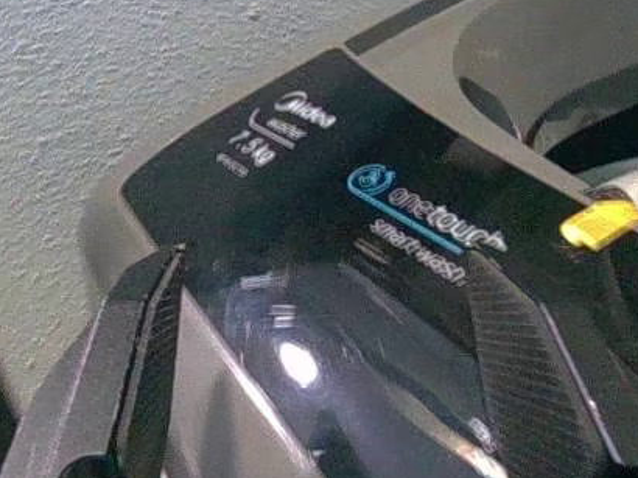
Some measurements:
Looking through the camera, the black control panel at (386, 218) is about 0.14 metres away.
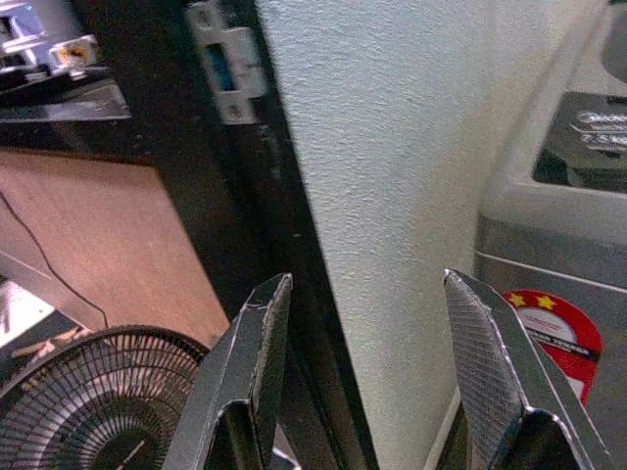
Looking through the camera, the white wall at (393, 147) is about 0.42 metres away.
